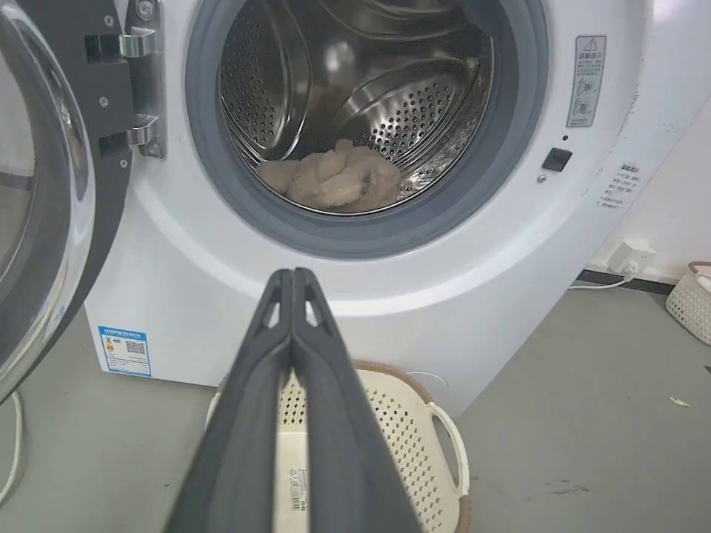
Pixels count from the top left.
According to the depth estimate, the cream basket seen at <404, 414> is 22 inches from the camera.
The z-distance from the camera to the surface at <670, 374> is 38 inches.
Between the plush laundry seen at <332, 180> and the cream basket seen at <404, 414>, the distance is 14 inches.
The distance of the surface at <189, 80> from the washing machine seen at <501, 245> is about 15 inches.
